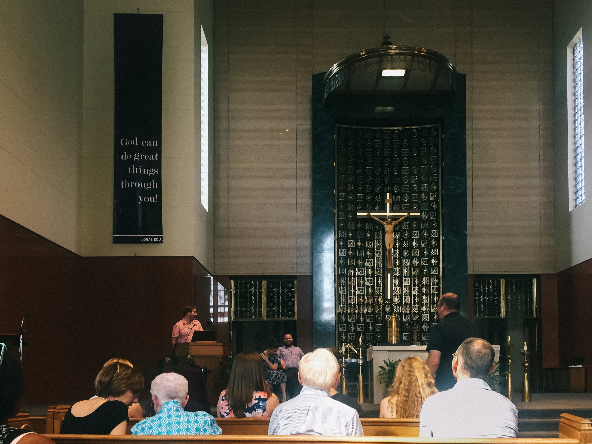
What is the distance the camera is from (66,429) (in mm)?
3662

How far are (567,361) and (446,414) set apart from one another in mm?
11868

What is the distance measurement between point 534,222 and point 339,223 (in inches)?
171

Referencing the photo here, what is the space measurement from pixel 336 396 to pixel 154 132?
816 cm

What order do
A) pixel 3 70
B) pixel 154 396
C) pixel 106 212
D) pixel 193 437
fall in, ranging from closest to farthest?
pixel 193 437, pixel 154 396, pixel 3 70, pixel 106 212

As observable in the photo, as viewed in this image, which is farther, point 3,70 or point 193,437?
point 3,70

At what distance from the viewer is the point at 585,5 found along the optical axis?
13.1 metres

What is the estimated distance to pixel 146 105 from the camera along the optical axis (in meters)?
11.6

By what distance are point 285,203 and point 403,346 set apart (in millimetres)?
5786

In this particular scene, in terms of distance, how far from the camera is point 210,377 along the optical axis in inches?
375

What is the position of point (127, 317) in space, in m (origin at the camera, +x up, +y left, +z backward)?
(-1.63, 2.89, -11.48)

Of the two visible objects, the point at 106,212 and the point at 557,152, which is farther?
the point at 557,152

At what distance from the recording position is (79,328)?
11.4m

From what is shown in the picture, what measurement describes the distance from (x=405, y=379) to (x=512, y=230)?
36.8 feet

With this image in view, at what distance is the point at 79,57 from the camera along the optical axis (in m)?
11.6

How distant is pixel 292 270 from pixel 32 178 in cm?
686

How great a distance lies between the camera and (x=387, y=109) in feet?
46.0

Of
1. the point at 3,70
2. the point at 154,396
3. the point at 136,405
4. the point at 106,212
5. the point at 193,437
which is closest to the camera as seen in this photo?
the point at 193,437

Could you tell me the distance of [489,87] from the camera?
15.1 m

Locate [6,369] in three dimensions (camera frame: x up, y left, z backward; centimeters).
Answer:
(-49, 97, -226)

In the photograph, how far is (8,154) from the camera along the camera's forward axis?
842cm

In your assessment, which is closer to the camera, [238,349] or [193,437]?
[193,437]

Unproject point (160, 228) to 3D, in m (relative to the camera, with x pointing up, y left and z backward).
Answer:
(-0.12, 2.32, -11.47)
